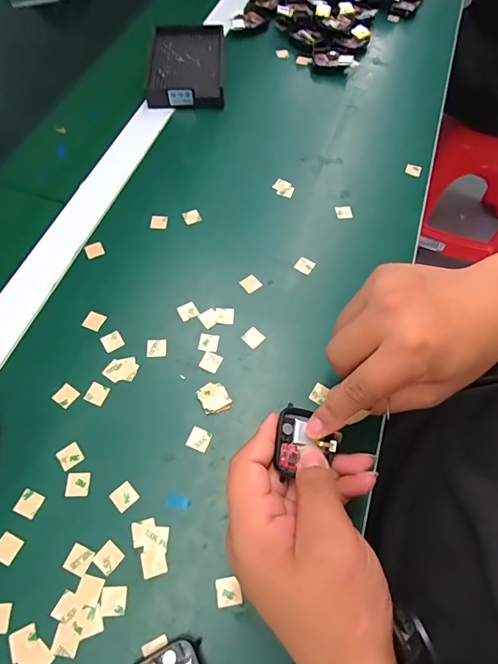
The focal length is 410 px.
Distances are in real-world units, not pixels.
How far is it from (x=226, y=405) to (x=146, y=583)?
0.13 meters

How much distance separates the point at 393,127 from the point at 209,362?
35.2cm

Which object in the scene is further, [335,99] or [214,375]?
[335,99]

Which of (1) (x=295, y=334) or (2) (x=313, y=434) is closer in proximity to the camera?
(2) (x=313, y=434)

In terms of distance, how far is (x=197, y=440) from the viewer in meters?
0.31

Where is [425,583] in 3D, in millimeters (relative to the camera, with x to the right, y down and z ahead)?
(109, 155, 255)

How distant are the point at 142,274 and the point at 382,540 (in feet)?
0.97

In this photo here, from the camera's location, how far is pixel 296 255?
39.0 cm

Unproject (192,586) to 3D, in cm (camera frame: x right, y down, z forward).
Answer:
(-3.6, 16.2, 26.3)

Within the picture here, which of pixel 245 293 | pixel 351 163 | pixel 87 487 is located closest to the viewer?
pixel 87 487

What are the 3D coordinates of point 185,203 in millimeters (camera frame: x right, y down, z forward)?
(-64, -129, 414)

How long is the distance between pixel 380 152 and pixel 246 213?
0.563 feet

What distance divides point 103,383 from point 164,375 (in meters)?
0.05

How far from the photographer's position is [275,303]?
36.2 cm

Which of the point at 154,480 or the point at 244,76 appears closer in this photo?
the point at 154,480

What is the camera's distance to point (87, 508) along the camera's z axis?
0.28 metres

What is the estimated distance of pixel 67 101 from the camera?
1.574ft

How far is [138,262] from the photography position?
382 millimetres

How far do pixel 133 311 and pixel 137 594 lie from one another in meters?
0.21

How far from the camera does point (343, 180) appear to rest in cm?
43.6

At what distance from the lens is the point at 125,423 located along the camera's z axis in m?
0.31

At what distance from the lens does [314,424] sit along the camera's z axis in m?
0.26

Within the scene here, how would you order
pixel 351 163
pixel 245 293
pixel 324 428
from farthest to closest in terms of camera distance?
pixel 351 163
pixel 245 293
pixel 324 428
